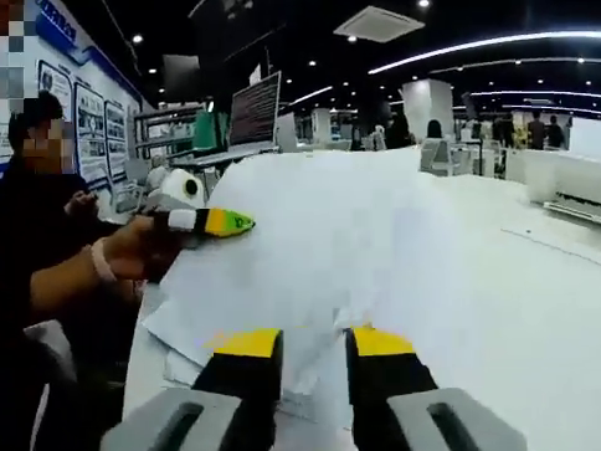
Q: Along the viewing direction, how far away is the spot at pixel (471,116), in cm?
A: Roughly 271.2cm.
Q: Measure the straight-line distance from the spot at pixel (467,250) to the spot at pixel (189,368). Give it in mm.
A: Straight line: 378mm.
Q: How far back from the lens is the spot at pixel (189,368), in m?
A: Approximately 0.179m.
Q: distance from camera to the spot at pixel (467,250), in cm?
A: It's 32.8cm away.
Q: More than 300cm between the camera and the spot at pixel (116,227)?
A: no
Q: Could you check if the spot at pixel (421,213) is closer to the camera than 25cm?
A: no
